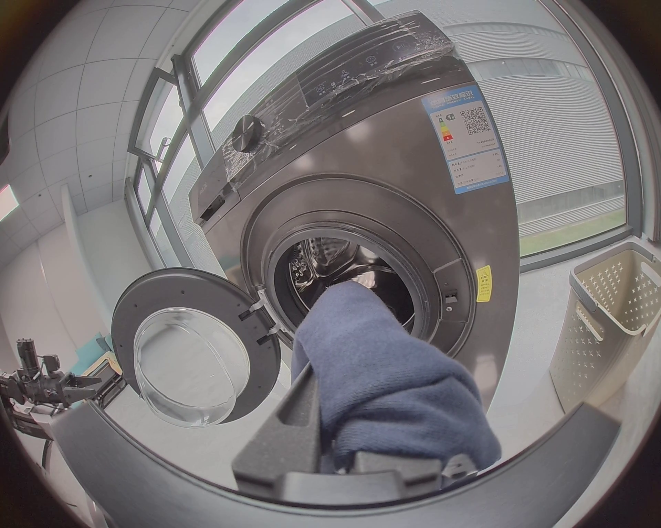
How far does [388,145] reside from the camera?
0.558 ft

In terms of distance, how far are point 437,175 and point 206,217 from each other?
45.5 cm

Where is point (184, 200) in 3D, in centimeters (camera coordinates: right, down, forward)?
(-170.8, -74.0, 165.4)

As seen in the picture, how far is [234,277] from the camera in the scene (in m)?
0.423

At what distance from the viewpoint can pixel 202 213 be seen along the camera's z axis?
349mm

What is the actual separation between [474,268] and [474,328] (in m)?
0.104

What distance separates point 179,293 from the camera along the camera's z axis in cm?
30.9

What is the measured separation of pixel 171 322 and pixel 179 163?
214.4 cm

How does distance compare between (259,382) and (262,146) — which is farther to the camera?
(259,382)

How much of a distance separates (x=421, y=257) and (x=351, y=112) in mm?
198

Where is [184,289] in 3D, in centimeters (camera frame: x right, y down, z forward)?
(-31.2, 5.5, 31.4)

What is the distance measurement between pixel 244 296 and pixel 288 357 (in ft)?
0.841

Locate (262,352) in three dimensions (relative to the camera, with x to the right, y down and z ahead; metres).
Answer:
(-0.168, 0.220, 0.394)

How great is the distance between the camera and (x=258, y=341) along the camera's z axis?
15.33 inches

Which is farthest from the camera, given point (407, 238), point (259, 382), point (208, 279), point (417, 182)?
point (259, 382)

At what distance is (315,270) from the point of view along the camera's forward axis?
2.186 feet

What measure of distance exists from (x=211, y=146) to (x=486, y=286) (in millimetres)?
1840

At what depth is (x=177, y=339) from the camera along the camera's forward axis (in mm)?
293

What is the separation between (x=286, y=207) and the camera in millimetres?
271

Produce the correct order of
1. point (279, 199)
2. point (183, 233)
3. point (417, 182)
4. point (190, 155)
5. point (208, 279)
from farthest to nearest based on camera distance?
point (183, 233)
point (190, 155)
point (208, 279)
point (279, 199)
point (417, 182)

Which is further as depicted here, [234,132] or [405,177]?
[234,132]

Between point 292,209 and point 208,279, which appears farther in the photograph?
point 208,279

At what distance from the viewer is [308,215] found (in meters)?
0.264
